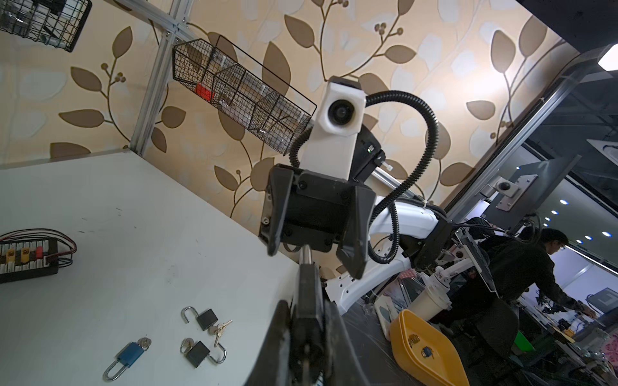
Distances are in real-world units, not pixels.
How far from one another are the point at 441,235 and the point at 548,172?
1.256ft

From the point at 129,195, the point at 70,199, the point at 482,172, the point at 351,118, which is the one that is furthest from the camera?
the point at 482,172

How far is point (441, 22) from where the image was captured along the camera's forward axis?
591mm

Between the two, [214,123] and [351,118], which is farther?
[214,123]

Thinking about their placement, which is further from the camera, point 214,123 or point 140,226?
point 214,123

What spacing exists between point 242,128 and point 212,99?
173mm

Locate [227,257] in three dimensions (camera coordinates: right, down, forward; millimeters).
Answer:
(-234, 173, 620)

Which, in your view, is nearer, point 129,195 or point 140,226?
point 140,226

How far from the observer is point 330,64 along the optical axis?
65.6 centimetres

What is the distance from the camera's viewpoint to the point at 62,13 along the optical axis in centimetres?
31.3

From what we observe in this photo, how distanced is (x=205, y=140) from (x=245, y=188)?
0.214 m

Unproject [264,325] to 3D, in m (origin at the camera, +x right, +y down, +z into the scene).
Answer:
(-0.106, 0.299, 0.520)

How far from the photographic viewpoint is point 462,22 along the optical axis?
0.585 meters

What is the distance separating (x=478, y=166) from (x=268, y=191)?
29.31 inches

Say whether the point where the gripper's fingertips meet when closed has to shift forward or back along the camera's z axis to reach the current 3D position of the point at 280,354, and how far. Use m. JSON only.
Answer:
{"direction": "back", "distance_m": 0.030}

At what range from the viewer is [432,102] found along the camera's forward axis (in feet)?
2.118

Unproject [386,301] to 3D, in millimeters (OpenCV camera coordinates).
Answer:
(326, 424, 900)

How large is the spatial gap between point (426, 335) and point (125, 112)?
1.229 meters

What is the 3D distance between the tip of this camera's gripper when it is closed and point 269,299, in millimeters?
551

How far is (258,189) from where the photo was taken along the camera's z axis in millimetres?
803

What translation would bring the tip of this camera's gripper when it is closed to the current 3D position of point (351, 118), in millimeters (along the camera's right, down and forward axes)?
(35, -107, 79)

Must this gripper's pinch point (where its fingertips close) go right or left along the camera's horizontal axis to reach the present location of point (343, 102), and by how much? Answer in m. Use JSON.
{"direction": "right", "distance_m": 0.028}

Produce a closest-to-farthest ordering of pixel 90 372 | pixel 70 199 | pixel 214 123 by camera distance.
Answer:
pixel 90 372, pixel 70 199, pixel 214 123

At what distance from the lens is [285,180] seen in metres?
0.184

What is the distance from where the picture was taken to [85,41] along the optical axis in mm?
504

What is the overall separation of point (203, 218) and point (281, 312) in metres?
0.685

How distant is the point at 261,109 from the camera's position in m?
0.558
